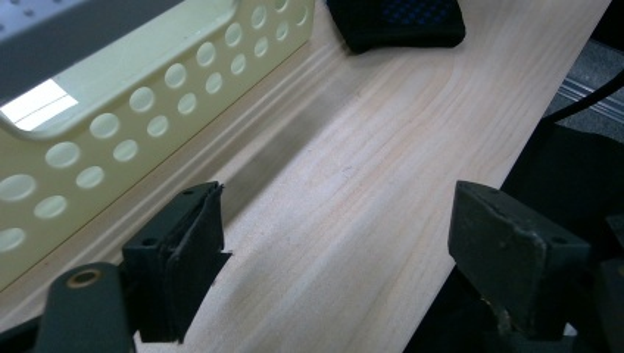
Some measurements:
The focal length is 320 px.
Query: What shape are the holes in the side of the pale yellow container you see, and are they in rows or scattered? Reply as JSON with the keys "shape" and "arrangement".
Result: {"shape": "round", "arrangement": "rows"}
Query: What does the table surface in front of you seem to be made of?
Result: Light-coloured wood or wood laminate
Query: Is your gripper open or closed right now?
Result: My gripper is open, with a wide gap between its two fingers.
Query: Estimate the distance between the camera and the basket wall near (139, 125).
Result: 118 millimetres
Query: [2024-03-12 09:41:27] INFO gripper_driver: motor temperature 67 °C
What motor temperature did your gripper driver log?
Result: 67 °C
